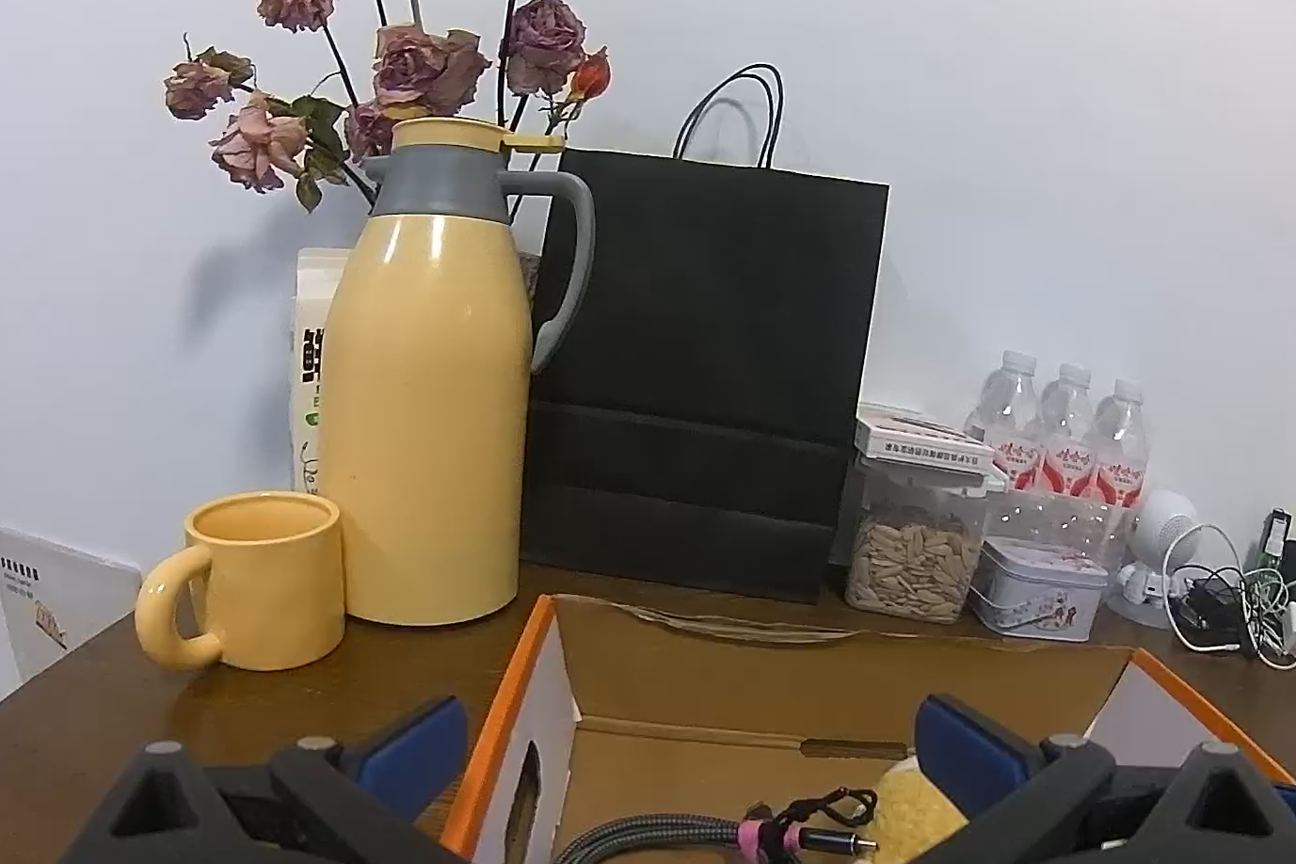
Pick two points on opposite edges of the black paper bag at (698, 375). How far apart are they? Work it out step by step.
Actual size: about 32.1 cm
Edge pixels: (671, 582), (726, 165)
Size in pixels = sqrt((726 - 671)^2 + (582 - 165)^2) = 421 px
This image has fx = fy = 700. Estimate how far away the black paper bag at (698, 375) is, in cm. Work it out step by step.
Distance from the camera = focal length * actual size / size in pixels = 700 * 32.1 / 421 = 53.4 cm
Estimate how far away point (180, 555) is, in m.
0.29
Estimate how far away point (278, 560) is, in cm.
32.0
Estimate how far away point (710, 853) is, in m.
0.26
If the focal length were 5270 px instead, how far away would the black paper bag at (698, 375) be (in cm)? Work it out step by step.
Distance from the camera = focal length * actual size / size in pixels = 5270 * 32.1 / 421 = 401.8 cm
